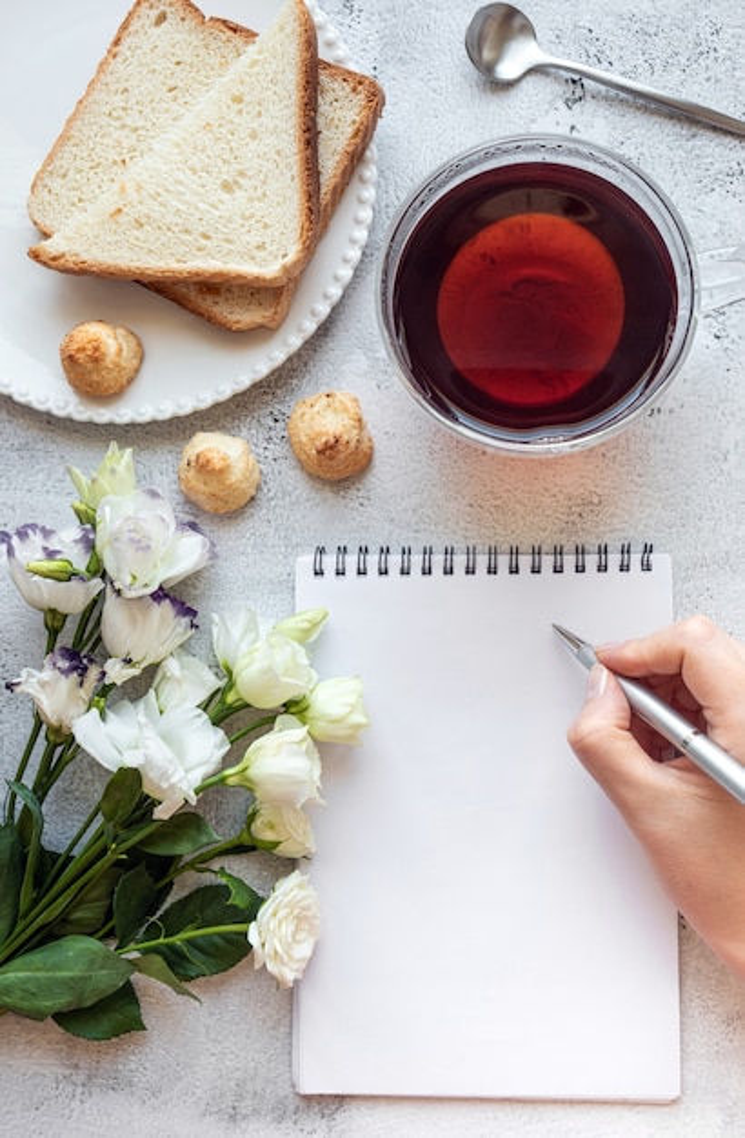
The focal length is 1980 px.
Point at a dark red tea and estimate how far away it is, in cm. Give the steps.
Position in the image: (533, 297)
Endpoints: (398, 326), (671, 268)
Apparent size = sqrt((671 - 398)^2 + (326 - 268)^2) = 279 px
True size ≈ 10.2 cm
Distance = focal length * true size / apparent size = 1980 * 10.2 / 279 = 72.4 cm
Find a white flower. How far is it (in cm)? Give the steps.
Position in the image: (155, 748)
Endpoints: (75, 720), (217, 768)
Apparent size = sqrt((217 - 75)^2 + (768 - 720)^2) = 150 px
True size ≈ 5.3 cm
Distance = focal length * true size / apparent size = 1980 * 5.3 / 150 = 70.0 cm
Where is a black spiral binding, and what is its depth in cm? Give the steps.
Position in the image: (480, 560)
Endpoints: (313, 564), (651, 557)
Apparent size = sqrt((651 - 313)^2 + (564 - 557)^2) = 338 px
True size ≈ 13.0 cm
Distance = focal length * true size / apparent size = 1980 * 13.0 / 338 = 76.2 cm
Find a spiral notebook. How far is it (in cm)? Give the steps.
Position in the image: (478, 840)
Endpoints: (462, 551), (495, 1097)
Apparent size = sqrt((495 - 462)^2 + (1097 - 551)^2) = 547 px
True size ≈ 21.0 cm
Distance = focal length * true size / apparent size = 1980 * 21.0 / 547 = 76.0 cm
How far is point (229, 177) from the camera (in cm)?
75.2
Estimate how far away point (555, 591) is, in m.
0.76
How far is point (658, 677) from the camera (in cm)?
73.6
